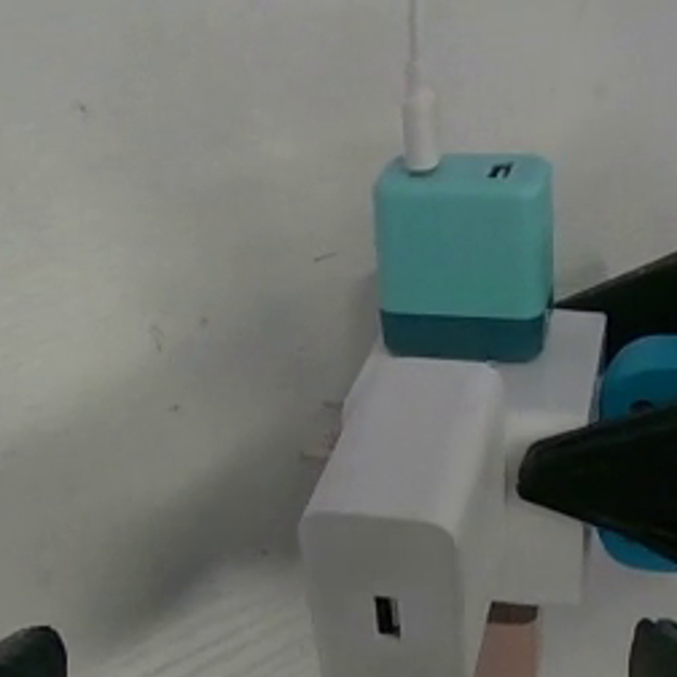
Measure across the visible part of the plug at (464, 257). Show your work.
Actual size: about 4.1 cm
Edges: (377, 257), (552, 257)
Size in the image = 552 - 377 = 175 px
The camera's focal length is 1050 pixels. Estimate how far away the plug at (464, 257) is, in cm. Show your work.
Distance from the camera = focal length * actual size / size in the image = 1050 * 4.1 / 175 = 24.6 cm
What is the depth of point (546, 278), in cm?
25.6
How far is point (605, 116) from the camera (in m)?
0.408
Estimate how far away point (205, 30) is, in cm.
31.3
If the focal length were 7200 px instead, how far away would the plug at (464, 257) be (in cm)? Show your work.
Distance from the camera = focal length * actual size / size in the image = 7200 * 4.1 / 175 = 168.7 cm
